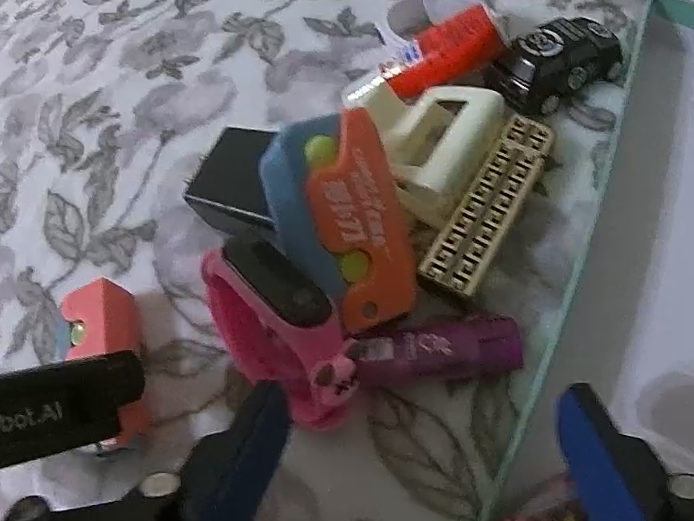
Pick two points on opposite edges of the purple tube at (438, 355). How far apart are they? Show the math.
Real size ≈ 1.9 cm
Endpoints: (434, 321), (441, 377)
Apparent size = √((441 - 434)² + (377 - 321)²) = 56 px
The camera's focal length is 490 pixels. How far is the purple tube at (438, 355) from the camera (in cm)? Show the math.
Distance from the camera = focal length · real size / apparent size = 490 · 1.9 / 56 = 16.6 cm
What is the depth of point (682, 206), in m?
0.18
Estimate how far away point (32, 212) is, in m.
0.22
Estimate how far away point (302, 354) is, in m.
0.13
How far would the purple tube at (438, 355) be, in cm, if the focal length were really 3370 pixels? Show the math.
Distance from the camera = focal length · real size / apparent size = 3370 · 1.9 / 56 = 114.3 cm
